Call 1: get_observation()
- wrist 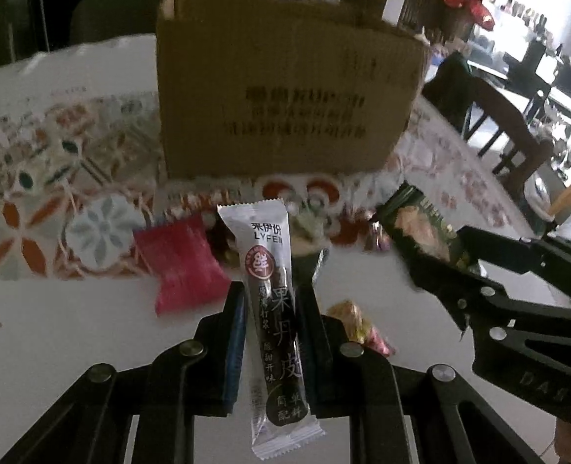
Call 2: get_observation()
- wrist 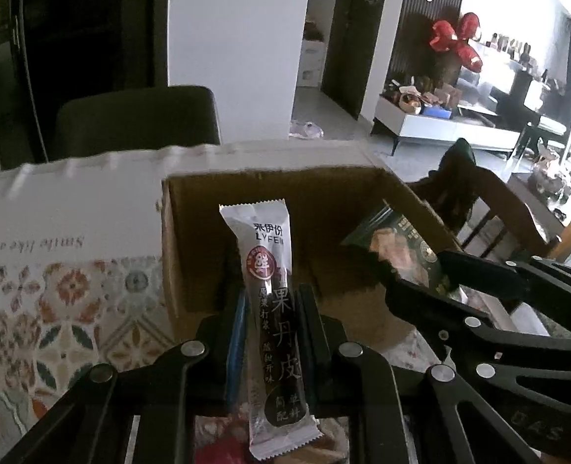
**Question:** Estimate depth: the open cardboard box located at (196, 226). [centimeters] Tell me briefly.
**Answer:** Maybe 28.7 cm.

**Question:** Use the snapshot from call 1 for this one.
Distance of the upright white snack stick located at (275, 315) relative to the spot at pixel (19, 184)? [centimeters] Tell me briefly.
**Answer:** Estimated: 31.0 cm.

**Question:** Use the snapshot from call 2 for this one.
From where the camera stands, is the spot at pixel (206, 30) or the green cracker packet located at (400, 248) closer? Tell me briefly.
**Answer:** Closer: the green cracker packet located at (400, 248)

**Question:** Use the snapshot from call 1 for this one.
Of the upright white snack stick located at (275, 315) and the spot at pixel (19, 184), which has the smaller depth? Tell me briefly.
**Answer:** That's the upright white snack stick located at (275, 315).

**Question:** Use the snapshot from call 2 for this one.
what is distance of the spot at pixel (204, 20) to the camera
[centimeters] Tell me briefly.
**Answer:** About 97.7 cm from the camera.

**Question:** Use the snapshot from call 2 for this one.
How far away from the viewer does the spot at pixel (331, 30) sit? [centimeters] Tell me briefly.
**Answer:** 284.0 cm or so.

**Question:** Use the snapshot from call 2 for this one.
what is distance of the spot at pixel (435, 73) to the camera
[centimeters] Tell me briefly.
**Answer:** Maybe 219.8 cm.

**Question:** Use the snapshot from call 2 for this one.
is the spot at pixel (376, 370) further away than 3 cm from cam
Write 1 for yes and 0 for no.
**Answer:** 1

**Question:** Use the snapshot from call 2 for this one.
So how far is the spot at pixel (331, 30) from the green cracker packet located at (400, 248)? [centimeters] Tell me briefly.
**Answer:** 354.5 cm or so.

